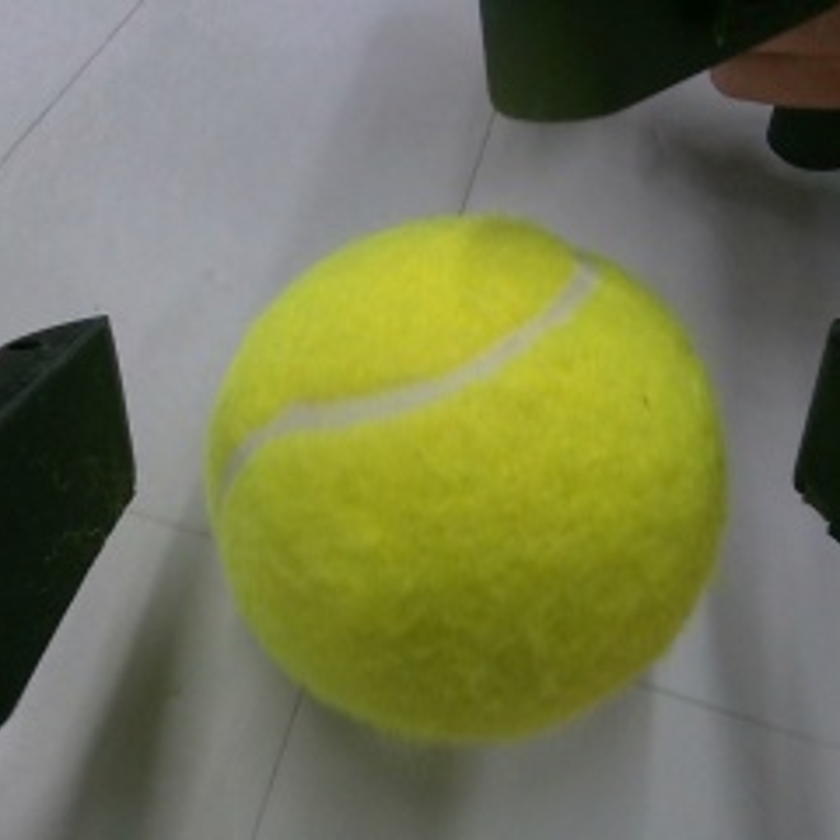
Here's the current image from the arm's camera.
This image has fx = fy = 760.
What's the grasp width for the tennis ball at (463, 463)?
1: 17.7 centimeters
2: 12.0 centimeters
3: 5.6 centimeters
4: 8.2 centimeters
3: 5.6 centimeters
